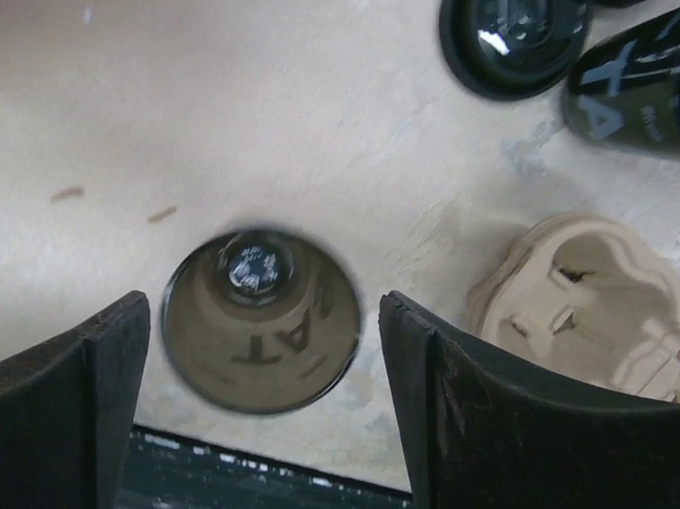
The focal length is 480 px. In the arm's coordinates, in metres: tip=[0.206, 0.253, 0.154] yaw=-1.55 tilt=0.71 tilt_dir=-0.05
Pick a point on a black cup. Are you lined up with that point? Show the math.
Black cup: pixel (645, 98)
Spot straight below the gripper: (251, 232)
Offset right in the picture ~ 0.184 m
Offset up in the picture ~ 0.072 m
Picture right, in the arm's axes = (cos(yaw), sin(yaw)) = (cos(-1.55), sin(-1.55)) = (0.021, -1.000)
Picture up, in the arm's axes = (-sin(yaw), cos(yaw)) = (1.000, 0.021)
Move = offset right * picture right + offset up * picture up = 0.184 * (0.021, -1.000) + 0.072 * (1.000, 0.021) = (0.076, -0.182) m
New position = tip + move = (0.206, 0.253) + (0.076, -0.182) = (0.282, 0.071) m
Distance to move = sqrt(0.076**2 + (-0.182)**2) = 0.197 m
Lined up (within 0.02 m)? 0.197 >= 0.02, so no
